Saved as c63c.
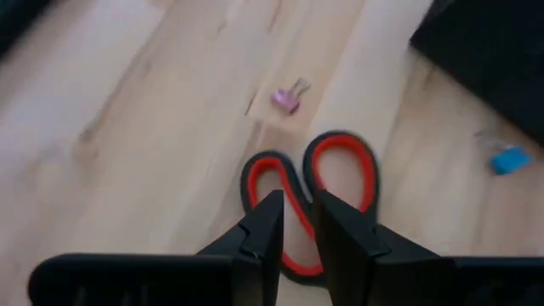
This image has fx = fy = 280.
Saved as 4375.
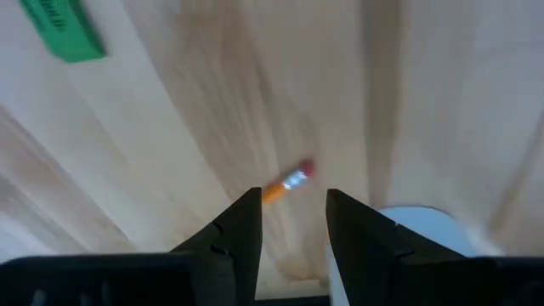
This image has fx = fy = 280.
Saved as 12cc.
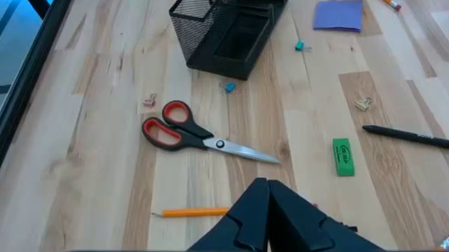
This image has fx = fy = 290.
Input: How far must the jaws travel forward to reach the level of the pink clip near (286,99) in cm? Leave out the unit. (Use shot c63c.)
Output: 7.3
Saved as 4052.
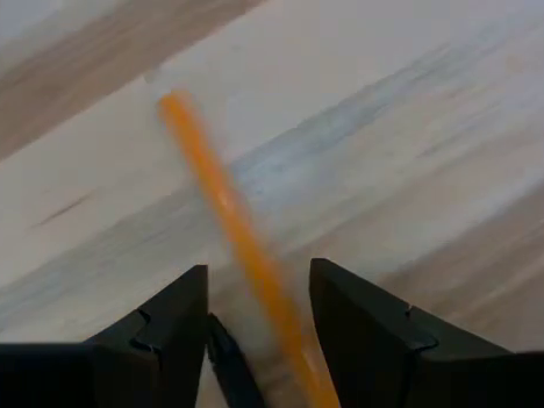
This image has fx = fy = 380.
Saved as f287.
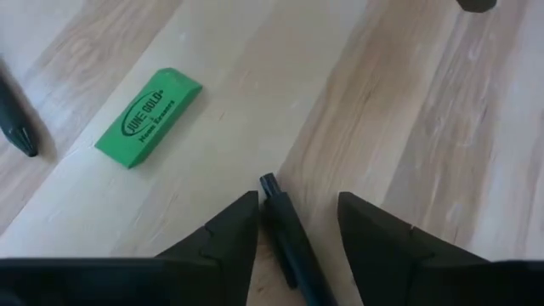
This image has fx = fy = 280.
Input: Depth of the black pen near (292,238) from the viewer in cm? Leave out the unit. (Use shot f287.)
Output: 8.1
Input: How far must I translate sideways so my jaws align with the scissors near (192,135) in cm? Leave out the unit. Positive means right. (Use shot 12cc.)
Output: -7.8
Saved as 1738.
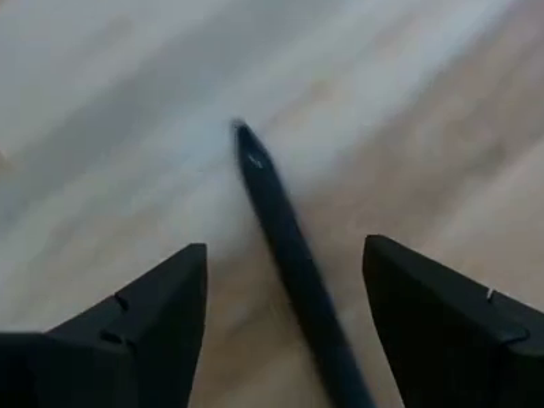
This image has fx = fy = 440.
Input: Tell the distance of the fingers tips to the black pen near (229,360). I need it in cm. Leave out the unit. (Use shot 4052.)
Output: 2.9
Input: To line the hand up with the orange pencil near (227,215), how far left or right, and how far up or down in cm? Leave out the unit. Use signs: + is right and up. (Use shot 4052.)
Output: (-1.1, 1.3)
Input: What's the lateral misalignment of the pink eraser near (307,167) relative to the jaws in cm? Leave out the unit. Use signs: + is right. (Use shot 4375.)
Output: 0.9
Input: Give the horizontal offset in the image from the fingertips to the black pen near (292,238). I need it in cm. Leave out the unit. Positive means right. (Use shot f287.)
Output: -0.5
